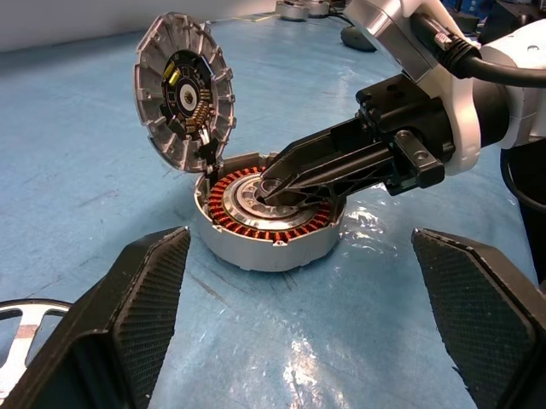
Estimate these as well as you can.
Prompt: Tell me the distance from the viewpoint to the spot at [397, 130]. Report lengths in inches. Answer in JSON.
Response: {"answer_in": 6.5}

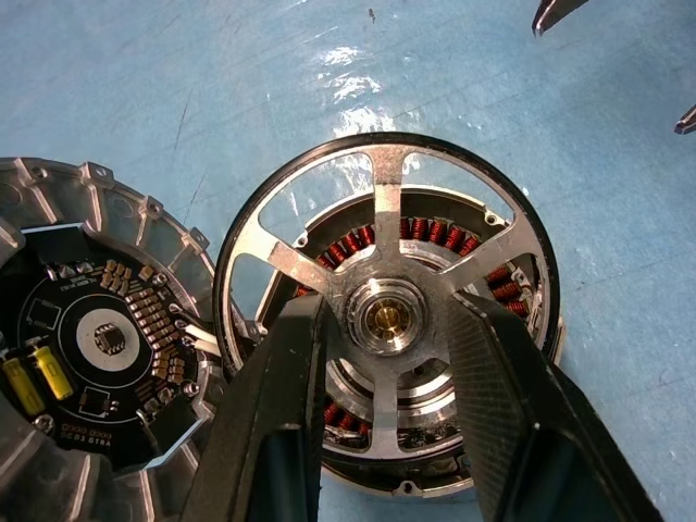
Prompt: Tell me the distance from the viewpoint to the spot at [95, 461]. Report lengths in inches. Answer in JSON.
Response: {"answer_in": 3.2}

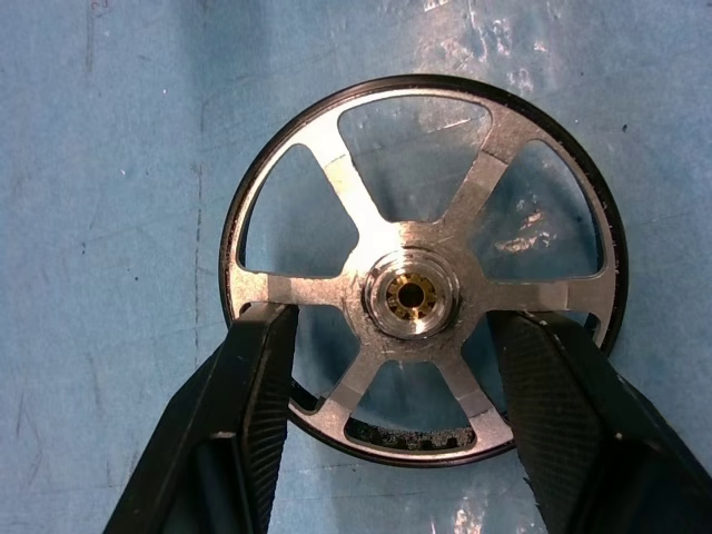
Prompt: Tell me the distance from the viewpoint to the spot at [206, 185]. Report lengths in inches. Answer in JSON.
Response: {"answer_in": 5.4}

